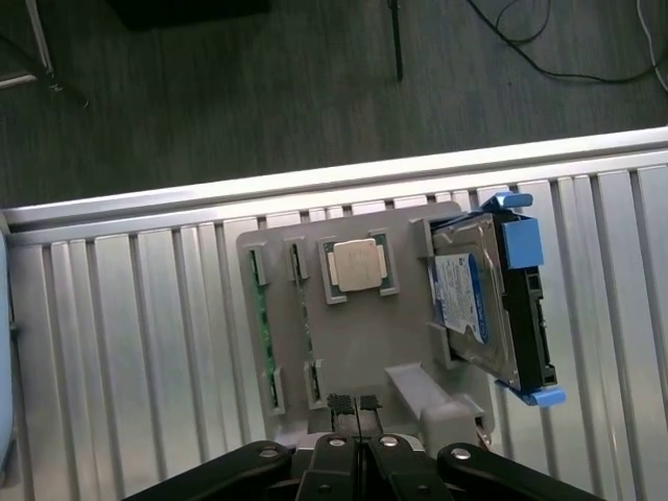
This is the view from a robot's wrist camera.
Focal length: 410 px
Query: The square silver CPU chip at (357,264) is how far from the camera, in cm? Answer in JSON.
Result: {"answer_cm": 36.0}
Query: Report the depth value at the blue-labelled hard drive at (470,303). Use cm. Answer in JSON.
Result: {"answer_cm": 27.8}
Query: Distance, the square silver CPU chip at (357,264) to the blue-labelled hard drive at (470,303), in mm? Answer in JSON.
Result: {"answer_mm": 111}
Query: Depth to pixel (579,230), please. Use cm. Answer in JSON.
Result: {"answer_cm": 39.0}
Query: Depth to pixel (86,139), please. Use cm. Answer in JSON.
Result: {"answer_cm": 118.9}
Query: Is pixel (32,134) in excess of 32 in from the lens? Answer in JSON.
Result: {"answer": true}
